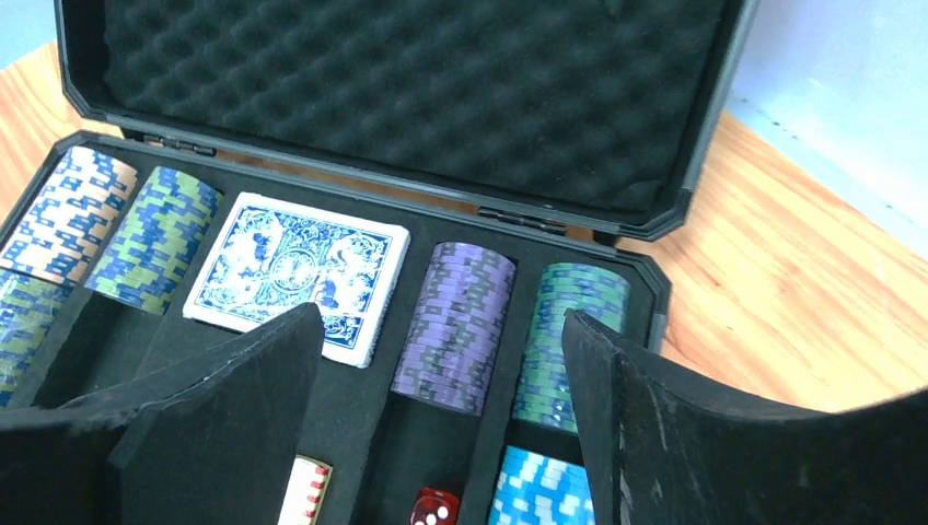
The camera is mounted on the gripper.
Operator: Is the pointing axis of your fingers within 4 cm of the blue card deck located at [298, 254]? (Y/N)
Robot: N
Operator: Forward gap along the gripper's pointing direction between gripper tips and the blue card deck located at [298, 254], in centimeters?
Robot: Estimated 6.1 cm.
